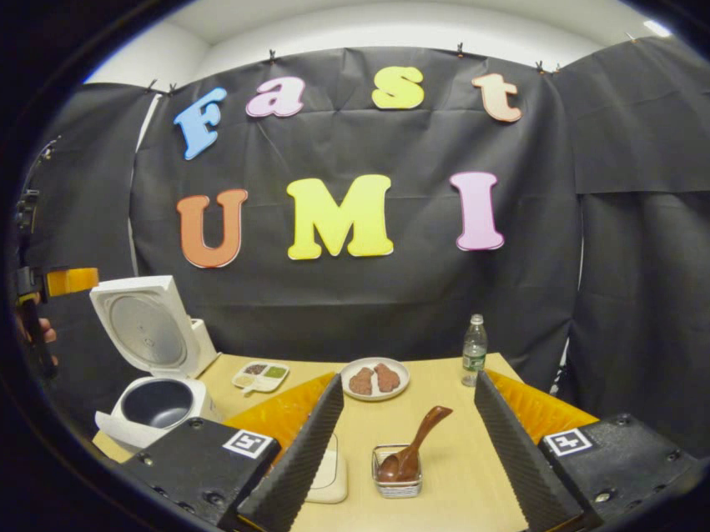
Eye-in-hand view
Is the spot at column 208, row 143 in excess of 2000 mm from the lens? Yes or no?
no
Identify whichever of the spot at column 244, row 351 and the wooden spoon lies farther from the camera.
the spot at column 244, row 351
